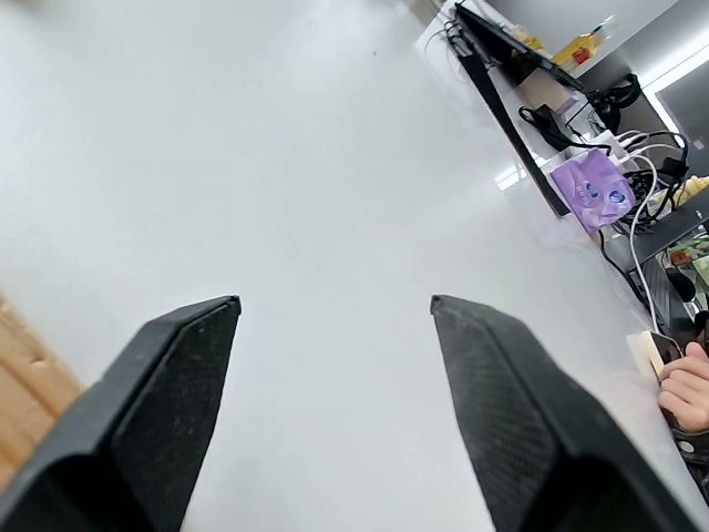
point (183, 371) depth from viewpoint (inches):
2.8
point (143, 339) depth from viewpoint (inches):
2.6
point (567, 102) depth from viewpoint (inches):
27.4
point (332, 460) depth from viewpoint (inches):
5.6
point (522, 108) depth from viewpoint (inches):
25.4
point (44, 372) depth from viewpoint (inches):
3.7
